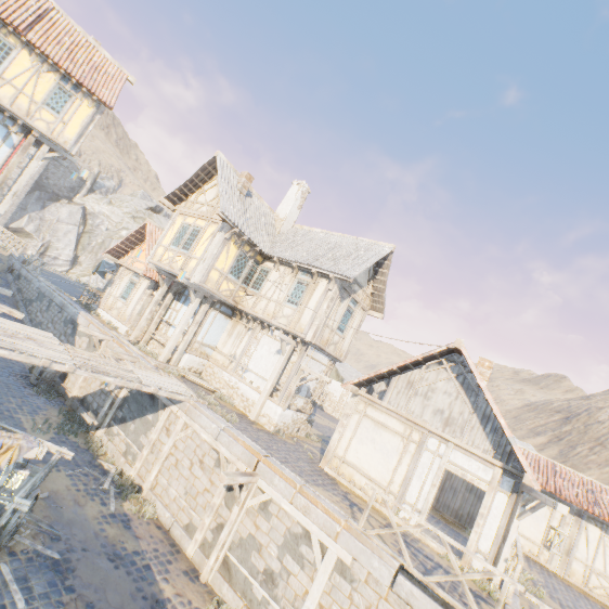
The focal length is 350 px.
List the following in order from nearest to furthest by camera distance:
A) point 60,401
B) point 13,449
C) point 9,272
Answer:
point 13,449, point 60,401, point 9,272

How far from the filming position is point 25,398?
1389 cm

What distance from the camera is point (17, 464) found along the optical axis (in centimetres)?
611

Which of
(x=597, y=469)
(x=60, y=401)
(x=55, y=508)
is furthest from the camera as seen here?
(x=597, y=469)

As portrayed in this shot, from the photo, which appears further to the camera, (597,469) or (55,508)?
(597,469)

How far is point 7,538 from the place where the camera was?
737 cm

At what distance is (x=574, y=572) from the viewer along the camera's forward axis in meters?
15.7

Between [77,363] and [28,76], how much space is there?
563 inches

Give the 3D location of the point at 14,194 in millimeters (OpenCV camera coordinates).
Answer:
(-13631, -5186, 15645)

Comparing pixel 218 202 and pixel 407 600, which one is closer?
pixel 407 600

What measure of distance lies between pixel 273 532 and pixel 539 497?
23.0 feet

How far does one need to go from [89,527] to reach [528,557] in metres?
18.0

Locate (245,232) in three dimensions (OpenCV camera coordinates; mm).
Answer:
(-2720, -3315, 15612)

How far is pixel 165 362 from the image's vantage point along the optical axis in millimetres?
15554

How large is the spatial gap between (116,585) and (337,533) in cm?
518

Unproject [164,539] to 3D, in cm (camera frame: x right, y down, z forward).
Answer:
(-413, 684, 1030)

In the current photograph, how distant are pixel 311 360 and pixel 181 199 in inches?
409

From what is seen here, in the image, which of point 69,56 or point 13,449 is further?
point 69,56

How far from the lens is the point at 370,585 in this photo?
804 centimetres

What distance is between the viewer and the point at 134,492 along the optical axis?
38.0ft

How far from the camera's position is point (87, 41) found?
56.5 ft

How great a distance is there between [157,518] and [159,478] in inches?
45.4

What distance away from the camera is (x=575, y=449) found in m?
52.7
